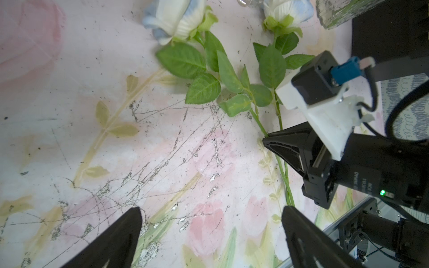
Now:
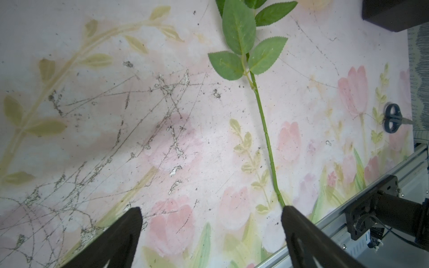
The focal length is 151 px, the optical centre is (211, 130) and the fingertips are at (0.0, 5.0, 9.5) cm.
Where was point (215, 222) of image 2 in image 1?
[240, 227]
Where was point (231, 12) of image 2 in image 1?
[268, 57]
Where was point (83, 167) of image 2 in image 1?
[146, 167]
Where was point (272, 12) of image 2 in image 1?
[296, 60]
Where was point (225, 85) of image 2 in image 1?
[255, 109]
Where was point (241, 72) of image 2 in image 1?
[269, 101]
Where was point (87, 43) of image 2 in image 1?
[163, 66]
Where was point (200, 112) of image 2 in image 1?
[236, 129]
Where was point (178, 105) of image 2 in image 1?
[221, 122]
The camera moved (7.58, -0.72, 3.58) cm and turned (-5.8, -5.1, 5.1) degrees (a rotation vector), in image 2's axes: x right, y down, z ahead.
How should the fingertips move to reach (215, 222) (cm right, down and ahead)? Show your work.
Match in image 1: (240, 227)
Lens distortion: small
Without the rotation = (240, 227) rotated by (5.8, 5.1, -5.1) degrees = (260, 205)
Shift in x = 260 − 215 = 45 px
Pixels from centre = 260 − 211 = 49 px
Depth = (focal length × move right − pixels from centre × move ahead) / shift = (151 × 7.58 − 49 × 3.58) / 45 = (1144.58 − 175.42) / 45 = 969.16 / 45 = 21.5 cm
Right of the camera ≈ 0.5 cm
Down from the camera ≈ 12.4 cm
Offset = (right, down, depth) − fingertips = (0.5, 12.4, 21.5) − (0.0, 5.0, 9.5) = (0.5, 7.4, 12.0) cm
Between the fingers? no
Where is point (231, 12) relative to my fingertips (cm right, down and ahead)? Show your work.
Match in image 1: (268, 57)
Lens distortion: small
Without the rotation = (268, 57) rotated by (5.8, 5.1, -5.1) degrees = (280, 28)
Shift in x = 280 − 231 = 49 px
Pixels from centre = 280 − 211 = 69 px
Depth = (focal length × move right − pixels from centre × move ahead) / shift = (151 × 7.58 − 69 × 3.58) / 49 = (1144.58 − 247.02) / 49 = 897.56 / 49 = 18.3 cm
Right of the camera ≈ 2.4 cm
Down from the camera ≈ -13.5 cm
Offset = (right, down, depth) − fingertips = (2.4, -13.5, 18.3) − (0.0, 5.0, 9.5) = (2.4, -18.5, 8.8) cm
Between the fingers? no
